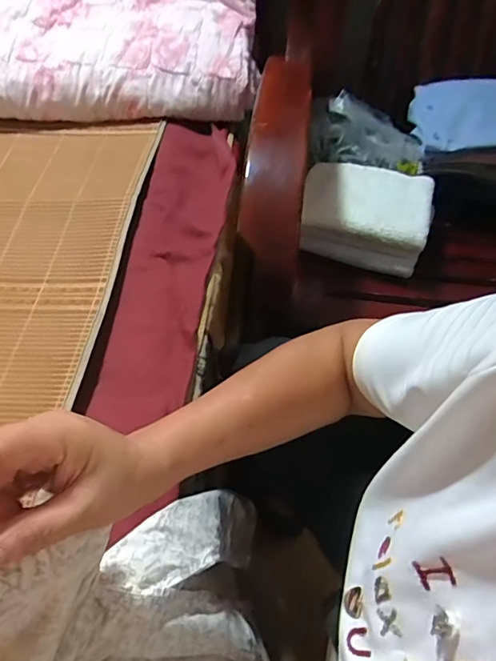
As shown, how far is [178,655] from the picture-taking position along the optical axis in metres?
0.414

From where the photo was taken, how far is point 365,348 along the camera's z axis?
41.0cm

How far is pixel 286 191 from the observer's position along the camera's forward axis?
586 millimetres

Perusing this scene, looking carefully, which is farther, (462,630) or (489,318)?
(489,318)

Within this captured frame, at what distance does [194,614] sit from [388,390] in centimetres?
27.0

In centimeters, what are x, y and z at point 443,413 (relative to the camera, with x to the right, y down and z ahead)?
(11.7, 4.9, 30.5)

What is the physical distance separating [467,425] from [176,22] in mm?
771

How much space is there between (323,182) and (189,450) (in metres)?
0.600

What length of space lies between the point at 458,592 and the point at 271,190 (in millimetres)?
438

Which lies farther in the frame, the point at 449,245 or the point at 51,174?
the point at 449,245

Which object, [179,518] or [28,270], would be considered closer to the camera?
[179,518]

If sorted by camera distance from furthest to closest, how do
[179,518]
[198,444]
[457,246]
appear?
[457,246] > [179,518] > [198,444]

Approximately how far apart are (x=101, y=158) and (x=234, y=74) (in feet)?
0.792

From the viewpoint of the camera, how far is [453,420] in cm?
30.2

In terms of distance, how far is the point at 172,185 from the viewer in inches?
27.65

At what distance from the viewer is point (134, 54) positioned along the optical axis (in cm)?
76.5

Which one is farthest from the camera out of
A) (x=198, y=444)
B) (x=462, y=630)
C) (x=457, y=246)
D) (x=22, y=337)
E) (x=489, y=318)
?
(x=457, y=246)

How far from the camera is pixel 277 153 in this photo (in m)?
0.637

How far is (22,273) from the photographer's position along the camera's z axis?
0.624 metres

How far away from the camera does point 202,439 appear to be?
0.371 meters

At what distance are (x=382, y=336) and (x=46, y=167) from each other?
54.9 centimetres

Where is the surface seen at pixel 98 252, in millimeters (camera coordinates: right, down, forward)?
(-185, -96, 631)

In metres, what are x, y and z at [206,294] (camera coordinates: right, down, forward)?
(-0.050, -0.044, 0.625)
